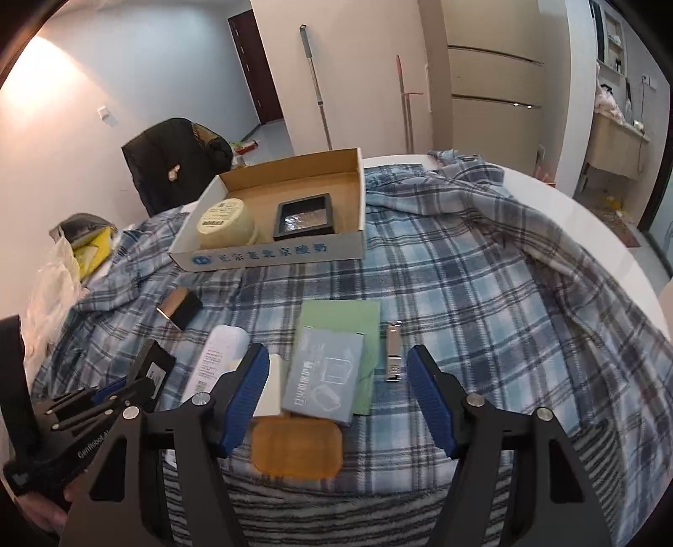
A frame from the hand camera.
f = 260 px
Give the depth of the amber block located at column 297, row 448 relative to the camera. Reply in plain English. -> The depth at the amber block located at column 297, row 448 is 6.0 in.
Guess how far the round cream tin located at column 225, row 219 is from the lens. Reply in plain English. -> Looking through the camera, the round cream tin located at column 225, row 219 is about 10.7 in away.
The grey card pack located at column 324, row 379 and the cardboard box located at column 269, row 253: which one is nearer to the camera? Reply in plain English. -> The grey card pack located at column 324, row 379 and the cardboard box located at column 269, row 253 differ in depth, and the closer of them is the grey card pack.
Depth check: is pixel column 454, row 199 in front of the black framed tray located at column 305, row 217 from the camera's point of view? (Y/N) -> Y
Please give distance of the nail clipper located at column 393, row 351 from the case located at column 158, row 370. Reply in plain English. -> The nail clipper located at column 393, row 351 and the case located at column 158, row 370 are 8.5 in apart.
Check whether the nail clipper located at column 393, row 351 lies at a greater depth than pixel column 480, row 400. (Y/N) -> Y
